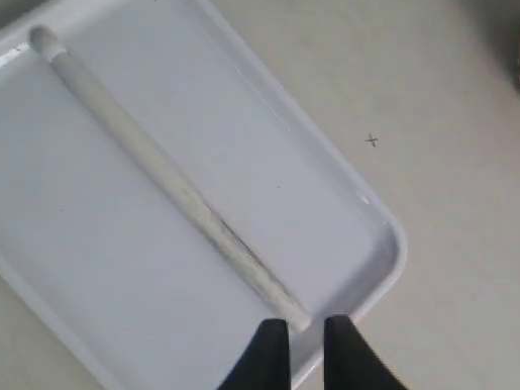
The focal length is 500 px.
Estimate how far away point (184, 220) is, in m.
0.30
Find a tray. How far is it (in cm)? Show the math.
Pixel: (112, 267)
Edge pixels: (8, 27), (306, 373)
Apparent span = sqrt((306 - 8)^2 + (373 - 27)^2) = 457 px
Physical span: about 26.6 cm
Distance = focal length * physical span / apparent span = 500 * 26.6 / 457 = 29.1 cm
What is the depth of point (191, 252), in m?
0.30
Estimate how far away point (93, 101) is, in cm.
29.8
